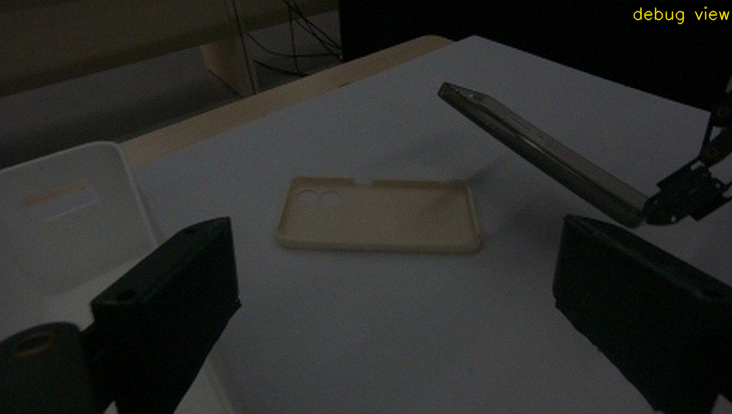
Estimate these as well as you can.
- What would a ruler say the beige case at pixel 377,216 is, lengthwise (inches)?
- 6.7 inches
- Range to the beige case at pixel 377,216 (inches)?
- 12.9 inches
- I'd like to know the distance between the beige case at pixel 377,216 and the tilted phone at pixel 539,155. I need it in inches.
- 5.6 inches
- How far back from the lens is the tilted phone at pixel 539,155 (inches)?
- 9.4 inches
